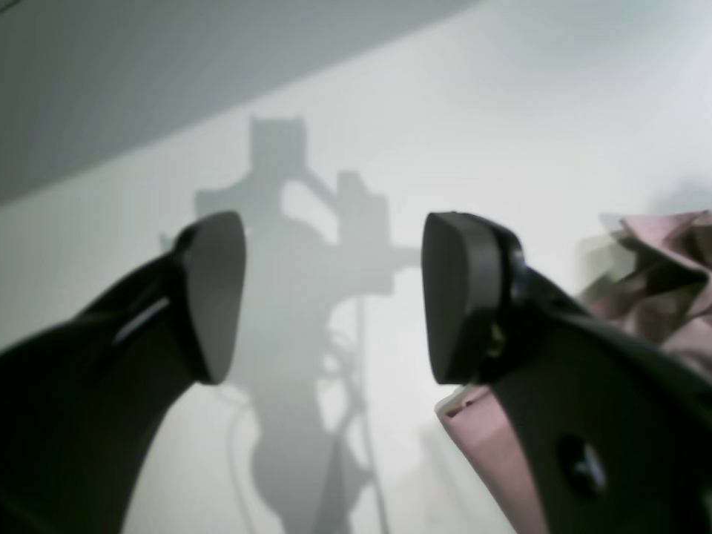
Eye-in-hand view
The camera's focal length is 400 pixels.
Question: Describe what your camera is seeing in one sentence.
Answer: Two dark gripper fingers reach over a pale, smooth surface with a large shadow cast across it, and a pinkish piece of fabric lies crumpled on the right.

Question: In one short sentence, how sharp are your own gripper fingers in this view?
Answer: The gripper fingers are blurry and out of focus.

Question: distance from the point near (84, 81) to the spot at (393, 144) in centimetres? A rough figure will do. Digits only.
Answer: 25

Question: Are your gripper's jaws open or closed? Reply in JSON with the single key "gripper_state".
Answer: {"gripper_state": "open"}

